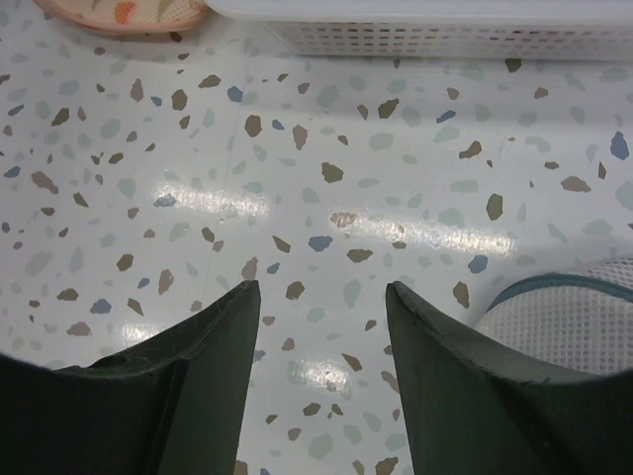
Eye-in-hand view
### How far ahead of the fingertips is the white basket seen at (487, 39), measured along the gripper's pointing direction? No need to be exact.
0.19 m

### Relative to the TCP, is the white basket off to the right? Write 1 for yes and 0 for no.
1

